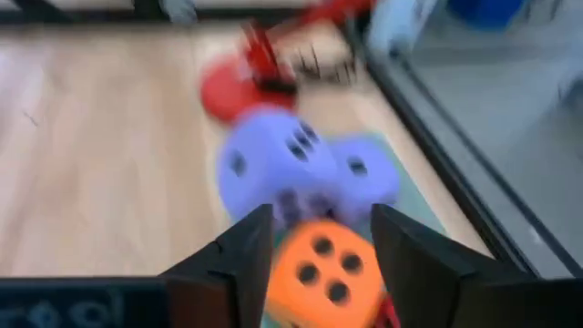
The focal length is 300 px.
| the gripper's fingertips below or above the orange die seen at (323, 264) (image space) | Above. |
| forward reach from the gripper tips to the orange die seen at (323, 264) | 8 cm. |
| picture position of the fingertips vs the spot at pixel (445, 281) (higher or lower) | Higher. |
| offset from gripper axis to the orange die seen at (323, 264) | 1 cm right, 9 cm down. |
